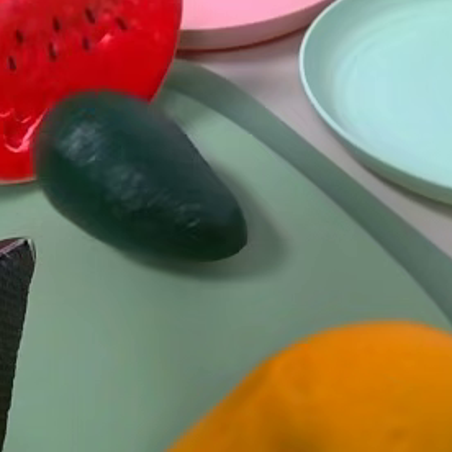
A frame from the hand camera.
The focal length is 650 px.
> A vertical line starts at the photo's centre and slides sideways. To cross the avocado before reaching a side edge, which way should it slide, right or left?
left
> If I push the avocado from its left side, will it move away from the centre or toward the centre of the photo?
toward the centre
